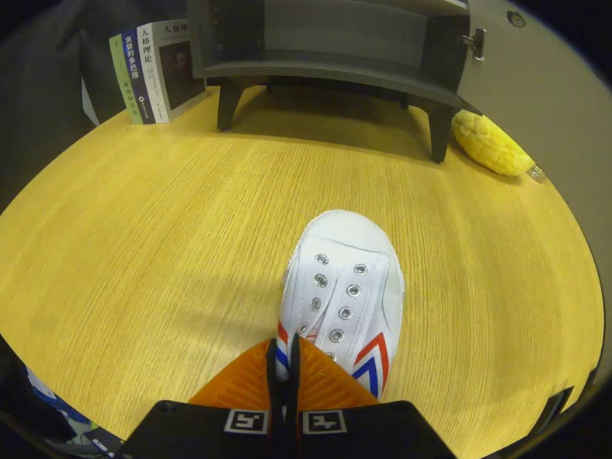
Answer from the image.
Question: what's the real distance the surface at <162, 304> to the surface at <496, 160>
Give it in cm. Leave out the unit.
Answer: 45.3

Question: Give the pixel coordinates of a wooden table.
Answer: <133, 264>

Question: What distance is the white canvas shoe from the camera at (cm)? Leave out the unit.
Answer: 13.9

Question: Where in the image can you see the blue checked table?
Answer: Not visible

Question: how far away is the surface at <172, 184> from the camera in this shot
Give it in cm. Leave out the unit.
Answer: 24.8

